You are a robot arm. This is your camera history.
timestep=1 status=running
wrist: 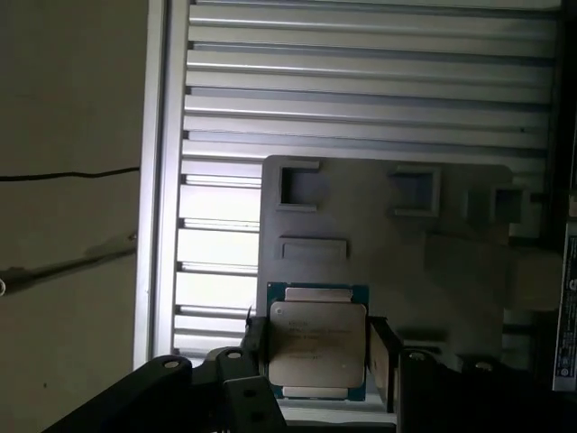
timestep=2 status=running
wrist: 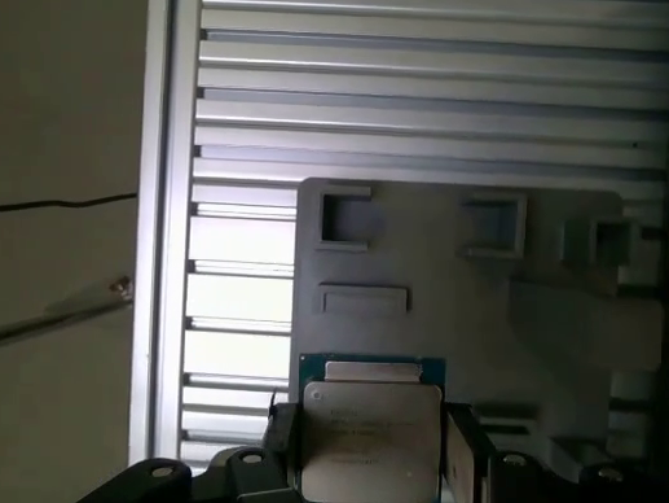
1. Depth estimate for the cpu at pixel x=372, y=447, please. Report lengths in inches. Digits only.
6.1
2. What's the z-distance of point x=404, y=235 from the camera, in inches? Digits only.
13.5
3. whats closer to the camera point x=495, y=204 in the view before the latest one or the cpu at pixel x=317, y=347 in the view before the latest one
cpu at pixel x=317, y=347 in the view before the latest one
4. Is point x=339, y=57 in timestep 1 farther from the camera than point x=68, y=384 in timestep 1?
No.
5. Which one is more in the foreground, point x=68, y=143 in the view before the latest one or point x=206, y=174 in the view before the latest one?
point x=206, y=174 in the view before the latest one
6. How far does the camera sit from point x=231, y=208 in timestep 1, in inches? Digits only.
12.6
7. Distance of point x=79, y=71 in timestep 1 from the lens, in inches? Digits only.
45.0
